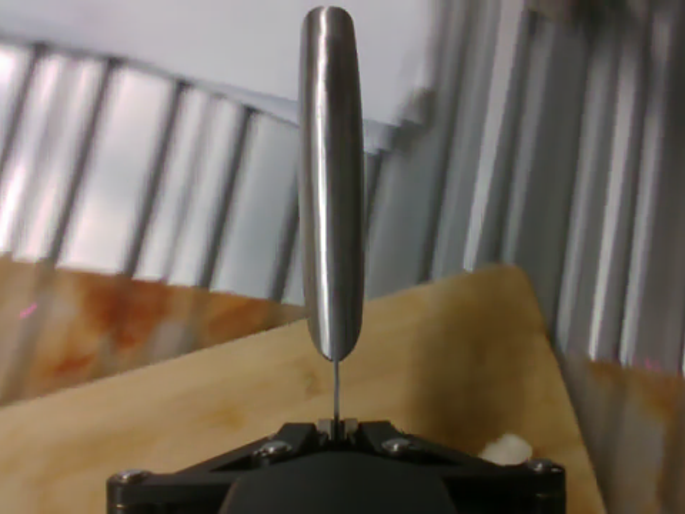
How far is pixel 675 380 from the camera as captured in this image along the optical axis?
1.246ft

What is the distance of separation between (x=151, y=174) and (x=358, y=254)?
23.6 cm

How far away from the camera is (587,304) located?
0.381 metres

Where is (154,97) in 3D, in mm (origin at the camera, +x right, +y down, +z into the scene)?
(-107, -91, 369)

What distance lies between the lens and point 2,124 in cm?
35.7

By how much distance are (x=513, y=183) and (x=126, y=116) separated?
229 mm

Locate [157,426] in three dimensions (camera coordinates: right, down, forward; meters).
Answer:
(-0.092, 0.084, 0.324)

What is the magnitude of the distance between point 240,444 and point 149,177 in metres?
0.154

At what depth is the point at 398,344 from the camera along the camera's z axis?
34.4 centimetres

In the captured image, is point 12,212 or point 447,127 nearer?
point 12,212

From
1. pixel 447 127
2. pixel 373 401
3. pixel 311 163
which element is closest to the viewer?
pixel 311 163

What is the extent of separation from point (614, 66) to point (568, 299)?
153mm

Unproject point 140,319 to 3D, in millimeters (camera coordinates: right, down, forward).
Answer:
(-108, 33, 349)

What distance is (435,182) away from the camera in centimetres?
38.2

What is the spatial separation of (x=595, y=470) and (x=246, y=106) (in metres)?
0.288

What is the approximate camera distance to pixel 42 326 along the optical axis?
13.48 inches

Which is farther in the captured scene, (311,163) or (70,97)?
(70,97)

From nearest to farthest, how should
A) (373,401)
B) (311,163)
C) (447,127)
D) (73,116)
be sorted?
(311,163) → (373,401) → (73,116) → (447,127)

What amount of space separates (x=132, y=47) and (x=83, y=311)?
0.150m

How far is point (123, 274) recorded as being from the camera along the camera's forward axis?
0.352 meters

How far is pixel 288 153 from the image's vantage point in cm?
37.4

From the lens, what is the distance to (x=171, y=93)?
371mm
